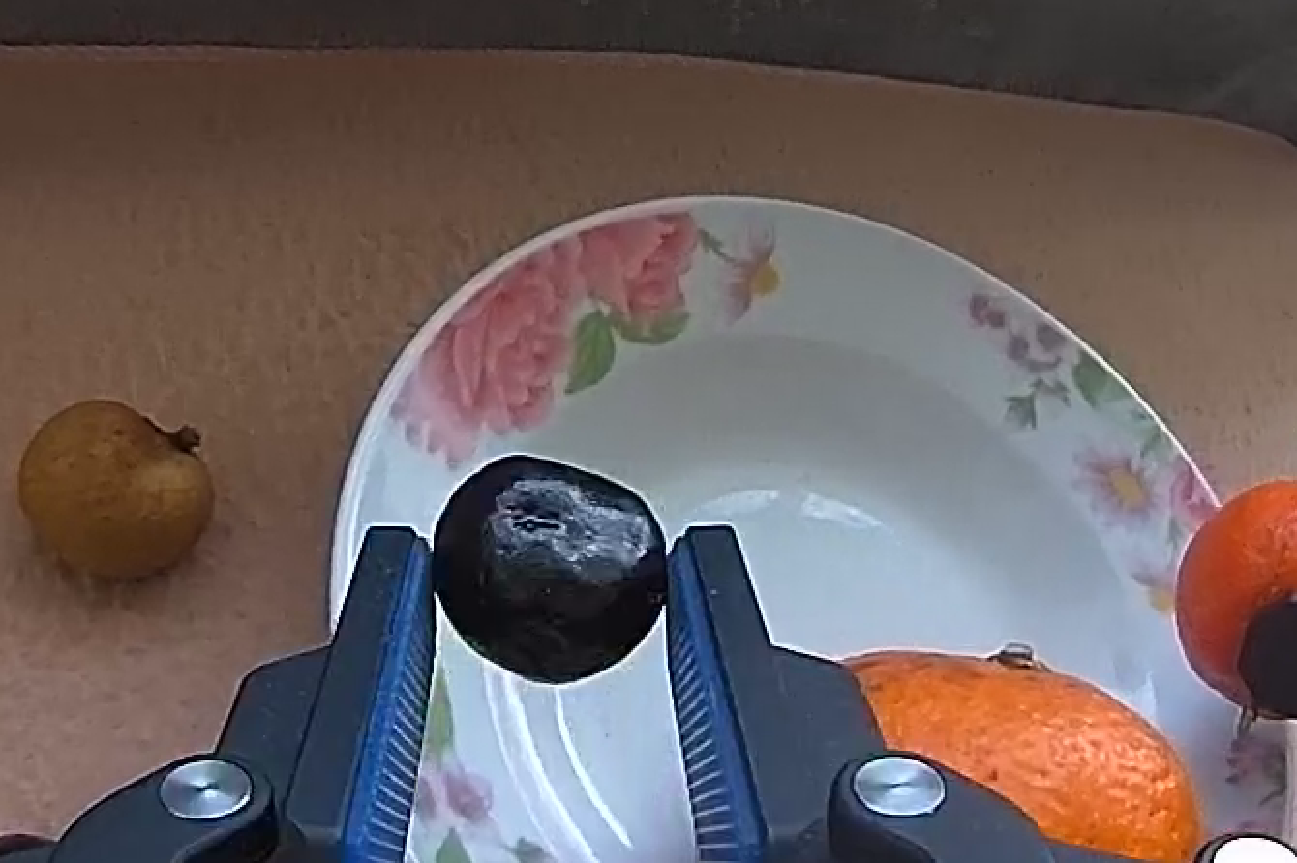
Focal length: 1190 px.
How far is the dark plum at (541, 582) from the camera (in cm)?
12.1
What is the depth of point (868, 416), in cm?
23.0
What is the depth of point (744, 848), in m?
0.073
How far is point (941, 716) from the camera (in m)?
0.132
